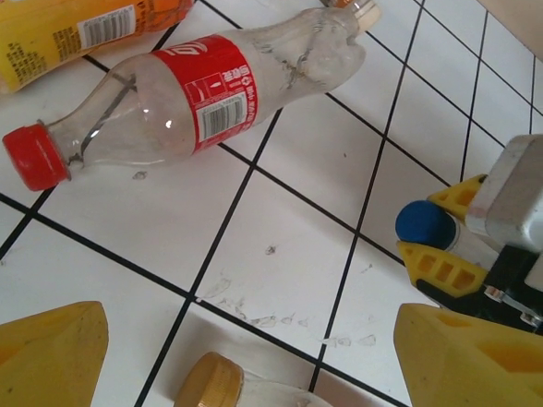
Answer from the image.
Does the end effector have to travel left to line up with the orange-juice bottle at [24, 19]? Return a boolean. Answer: true
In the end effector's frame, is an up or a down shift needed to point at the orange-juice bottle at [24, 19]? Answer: up
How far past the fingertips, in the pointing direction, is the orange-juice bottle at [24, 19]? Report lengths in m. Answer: around 0.114 metres
